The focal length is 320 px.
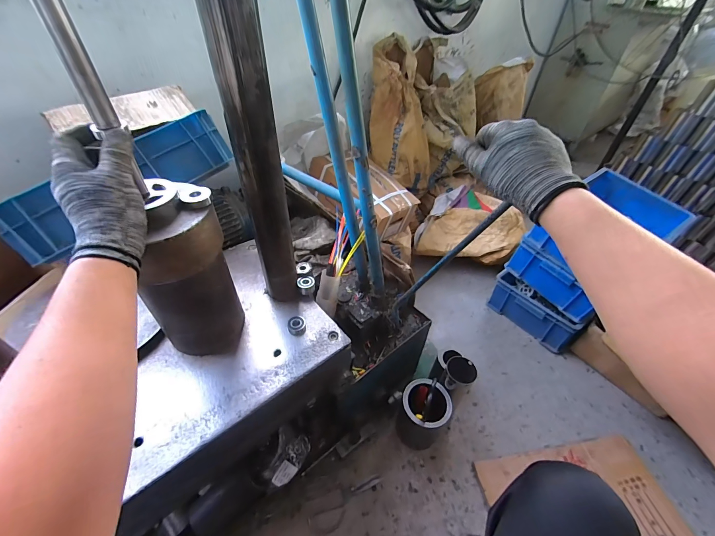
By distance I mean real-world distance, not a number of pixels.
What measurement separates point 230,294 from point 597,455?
1.042 metres

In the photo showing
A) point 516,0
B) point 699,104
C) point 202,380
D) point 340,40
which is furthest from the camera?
point 516,0

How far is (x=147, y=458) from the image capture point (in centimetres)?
43.8

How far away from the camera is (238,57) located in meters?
0.357

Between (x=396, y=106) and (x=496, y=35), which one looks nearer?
(x=396, y=106)

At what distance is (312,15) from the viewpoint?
468mm

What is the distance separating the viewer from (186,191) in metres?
0.433

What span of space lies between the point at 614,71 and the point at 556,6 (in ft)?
1.711

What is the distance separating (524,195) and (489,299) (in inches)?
38.85

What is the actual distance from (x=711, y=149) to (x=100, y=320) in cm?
177.4

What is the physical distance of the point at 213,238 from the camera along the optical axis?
45.5 centimetres

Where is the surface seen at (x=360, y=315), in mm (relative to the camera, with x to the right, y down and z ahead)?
(7, 110, 728)

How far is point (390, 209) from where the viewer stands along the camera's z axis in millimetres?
1070

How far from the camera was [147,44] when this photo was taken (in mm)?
778

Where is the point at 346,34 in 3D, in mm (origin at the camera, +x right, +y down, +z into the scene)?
(-16, -324, 439)

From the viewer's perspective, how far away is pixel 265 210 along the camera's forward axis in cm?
51.3

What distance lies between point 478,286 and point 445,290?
13.2 cm

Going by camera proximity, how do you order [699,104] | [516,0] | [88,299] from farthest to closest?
1. [516,0]
2. [699,104]
3. [88,299]

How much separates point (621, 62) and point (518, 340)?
1809 millimetres

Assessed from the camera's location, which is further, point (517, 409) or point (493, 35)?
point (493, 35)

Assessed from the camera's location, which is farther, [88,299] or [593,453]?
[593,453]

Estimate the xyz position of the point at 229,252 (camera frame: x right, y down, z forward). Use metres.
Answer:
(-0.301, -0.037, 0.746)

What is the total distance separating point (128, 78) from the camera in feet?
2.605
